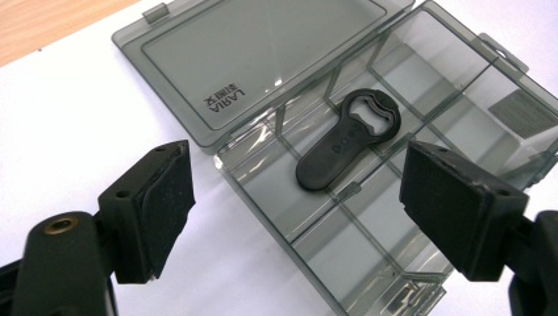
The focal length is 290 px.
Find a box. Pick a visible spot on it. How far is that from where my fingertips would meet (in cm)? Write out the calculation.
Where the fingertips would meet: pixel (304, 163), depth ≈ 11.2 cm
Box: pixel (367, 262), depth ≈ 18.3 cm
Forward = object depth - fingertip depth = 18.3 - 11.2 = 7.1 cm
Right of the fingertips ≈ 4.7 cm
Down from the fingertips ≈ 6.5 cm
Straight-line distance = sqrt(forward^2 + right^2 + down^2) = sqrt(7.1^2 + 4.7^2 + 6.5^2) = 10.7 cm
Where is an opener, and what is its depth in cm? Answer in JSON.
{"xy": [345, 140], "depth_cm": 19.8}
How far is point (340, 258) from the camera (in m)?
0.182
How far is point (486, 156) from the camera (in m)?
0.214
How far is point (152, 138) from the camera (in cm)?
20.3
